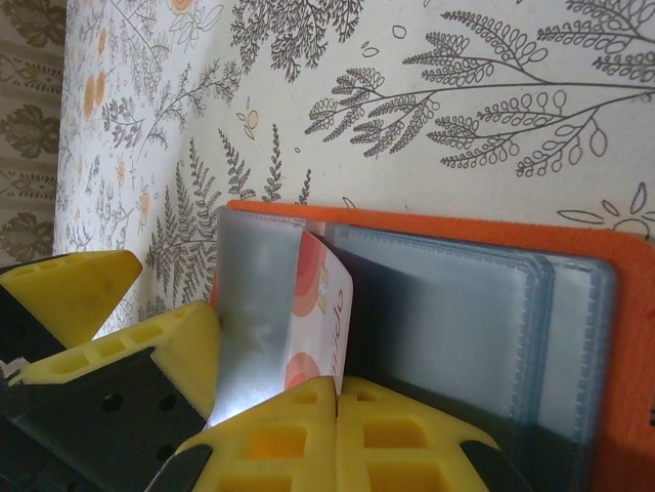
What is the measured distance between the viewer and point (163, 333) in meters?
0.134

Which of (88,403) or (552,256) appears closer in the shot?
(552,256)

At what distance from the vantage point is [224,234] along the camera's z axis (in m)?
0.165

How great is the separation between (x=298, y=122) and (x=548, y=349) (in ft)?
0.336

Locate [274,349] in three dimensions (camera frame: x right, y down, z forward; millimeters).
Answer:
(-19, 35, 135)

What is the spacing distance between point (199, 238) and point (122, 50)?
19.5 cm

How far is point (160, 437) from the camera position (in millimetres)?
127

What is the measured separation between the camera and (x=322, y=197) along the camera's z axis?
127 mm

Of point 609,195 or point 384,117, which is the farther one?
point 384,117

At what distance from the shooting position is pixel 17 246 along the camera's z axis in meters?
0.535

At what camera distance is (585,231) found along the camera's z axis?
0.232 feet

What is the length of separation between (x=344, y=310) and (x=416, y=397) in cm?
2.7

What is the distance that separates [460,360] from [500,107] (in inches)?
2.16

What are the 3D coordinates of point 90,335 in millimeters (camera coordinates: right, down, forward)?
(-135, 50, 222)

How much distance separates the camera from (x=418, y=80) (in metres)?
0.101

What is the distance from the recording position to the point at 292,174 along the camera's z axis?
5.47 inches

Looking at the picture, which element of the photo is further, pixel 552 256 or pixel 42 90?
pixel 42 90

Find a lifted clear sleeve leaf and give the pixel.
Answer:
[246,308]
